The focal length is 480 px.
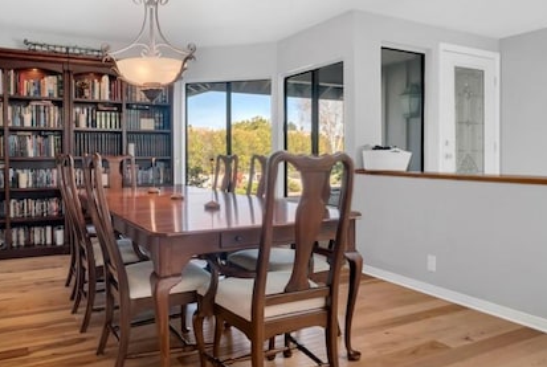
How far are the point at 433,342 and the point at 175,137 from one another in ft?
13.4

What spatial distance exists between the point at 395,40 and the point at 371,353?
323 centimetres

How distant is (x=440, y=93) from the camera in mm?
5137

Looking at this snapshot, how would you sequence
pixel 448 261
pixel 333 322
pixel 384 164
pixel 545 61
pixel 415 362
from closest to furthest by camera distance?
pixel 333 322 < pixel 415 362 < pixel 448 261 < pixel 384 164 < pixel 545 61

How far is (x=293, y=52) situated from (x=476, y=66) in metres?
2.09

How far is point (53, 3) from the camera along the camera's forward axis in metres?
4.13

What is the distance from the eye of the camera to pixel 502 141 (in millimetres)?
5719

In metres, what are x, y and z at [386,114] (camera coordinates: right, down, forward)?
(1.19, -0.74, 5.13)

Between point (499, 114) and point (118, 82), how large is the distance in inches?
176

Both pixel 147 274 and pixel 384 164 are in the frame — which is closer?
pixel 147 274

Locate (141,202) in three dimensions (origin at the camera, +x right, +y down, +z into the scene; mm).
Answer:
(-900, 123, 3193)

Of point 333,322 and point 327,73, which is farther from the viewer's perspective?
point 327,73

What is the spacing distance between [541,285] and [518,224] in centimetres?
39

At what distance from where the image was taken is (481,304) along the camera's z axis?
3.48 m

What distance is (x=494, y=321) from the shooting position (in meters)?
3.25

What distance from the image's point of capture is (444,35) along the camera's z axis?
5.19m

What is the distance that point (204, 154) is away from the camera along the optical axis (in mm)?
6213

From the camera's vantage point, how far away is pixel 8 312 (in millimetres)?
3266

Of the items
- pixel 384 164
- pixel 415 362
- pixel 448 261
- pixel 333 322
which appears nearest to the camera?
pixel 333 322

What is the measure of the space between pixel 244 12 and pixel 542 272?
10.8ft

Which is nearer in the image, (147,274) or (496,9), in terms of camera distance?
(147,274)

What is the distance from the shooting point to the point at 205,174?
626cm

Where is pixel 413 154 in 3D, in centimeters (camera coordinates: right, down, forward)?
(149, -32, 517)
